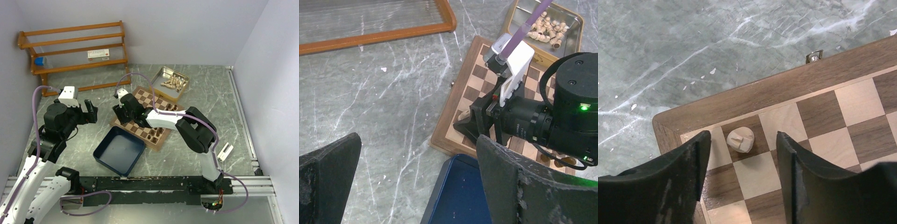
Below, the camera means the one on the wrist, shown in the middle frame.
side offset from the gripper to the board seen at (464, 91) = 83 mm to the right.
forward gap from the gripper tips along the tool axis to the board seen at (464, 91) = 220 mm.
